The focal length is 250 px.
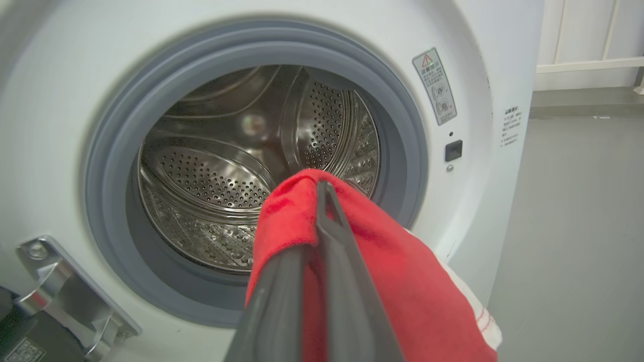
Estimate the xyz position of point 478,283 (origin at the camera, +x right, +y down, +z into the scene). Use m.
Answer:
(0.276, 0.190, 0.427)

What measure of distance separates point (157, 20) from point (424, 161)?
0.909 feet

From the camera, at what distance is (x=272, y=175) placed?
669 mm

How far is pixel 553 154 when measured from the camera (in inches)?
39.34

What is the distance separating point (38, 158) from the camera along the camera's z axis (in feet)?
0.58

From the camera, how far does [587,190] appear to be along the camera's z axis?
799 mm

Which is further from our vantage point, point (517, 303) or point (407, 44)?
point (517, 303)

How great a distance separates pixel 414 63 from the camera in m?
0.24

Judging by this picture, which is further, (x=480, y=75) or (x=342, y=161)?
(x=342, y=161)

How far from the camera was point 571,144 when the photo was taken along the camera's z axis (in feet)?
3.35

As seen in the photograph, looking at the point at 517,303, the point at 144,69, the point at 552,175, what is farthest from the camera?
the point at 552,175

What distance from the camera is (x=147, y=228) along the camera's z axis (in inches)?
10.59

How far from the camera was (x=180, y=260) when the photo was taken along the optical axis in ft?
1.05

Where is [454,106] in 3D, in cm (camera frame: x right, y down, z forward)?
(14.8, -7.5, 27.3)

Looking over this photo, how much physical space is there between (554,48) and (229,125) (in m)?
1.77

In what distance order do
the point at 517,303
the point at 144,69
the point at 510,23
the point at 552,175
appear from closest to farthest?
1. the point at 144,69
2. the point at 510,23
3. the point at 517,303
4. the point at 552,175

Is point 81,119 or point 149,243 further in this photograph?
point 149,243

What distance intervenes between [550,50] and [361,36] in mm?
1758

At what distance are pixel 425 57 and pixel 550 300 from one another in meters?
0.68

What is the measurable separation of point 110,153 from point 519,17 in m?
0.38

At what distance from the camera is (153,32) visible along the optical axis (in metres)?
0.17

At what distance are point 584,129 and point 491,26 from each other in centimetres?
136.1

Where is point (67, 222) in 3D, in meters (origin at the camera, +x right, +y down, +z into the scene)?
(-0.211, 0.041, 0.201)
